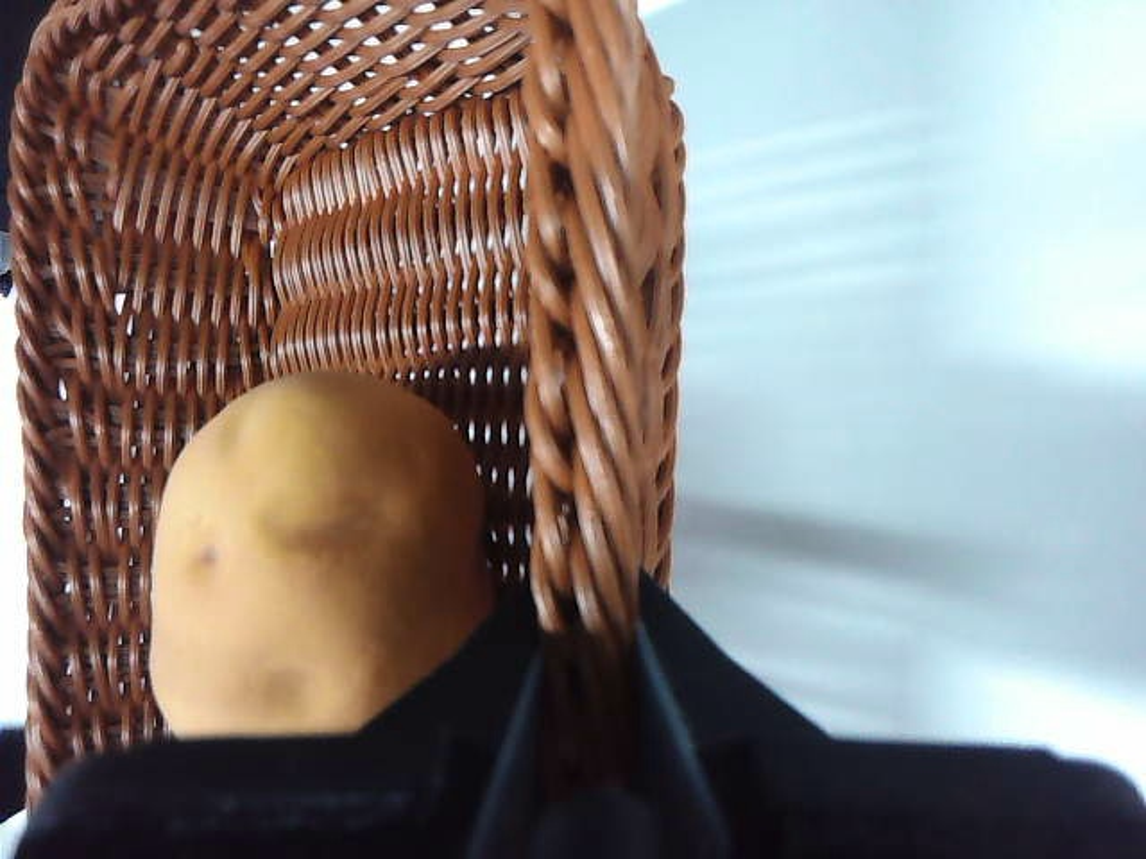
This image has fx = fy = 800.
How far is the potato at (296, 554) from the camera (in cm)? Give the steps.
Real size ≈ 6.2 cm
Edge pixels: (155, 559), (482, 549)
Size in the image = sqrt((482 - 155)^2 + (559 - 549)^2) = 327 px
Depth = focal length * real size / size in the image = 800 * 6.2 / 327 = 15.2 cm
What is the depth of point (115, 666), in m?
0.21
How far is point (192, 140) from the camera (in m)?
0.23
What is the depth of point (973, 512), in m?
0.20
